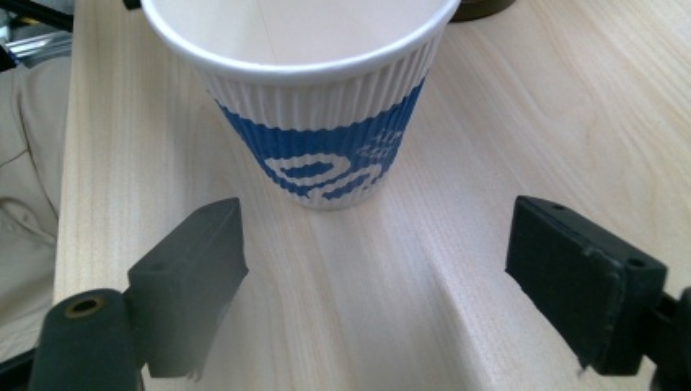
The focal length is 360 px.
Query: I want the one farther from the camera, the point at <194, 240> or the point at <515, 142>.
Result: The point at <515, 142>
Query: Depth of the cup at <313, 114> from the viewer? [metres]
Result: 0.08 m
Query: What is the depth value of the point at <395, 209>? [metres]
Result: 0.15 m
Query: How far does the camera sit from the point at <672, 51>? [metres]
Result: 0.19 m
Query: How far is the point at <359, 106> located from the cup at <313, 114>? [metres]
Result: 0.01 m
Query: What's the z-distance of the point at <359, 289> from the camera? [metres]
Result: 0.14 m
Query: Between the point at <359, 289> and the point at <194, 240>, what's the distance? [metres]
Result: 0.08 m
Query: Along the viewing direction, how far away is the point at <359, 106>? [metres]
Result: 0.08 m
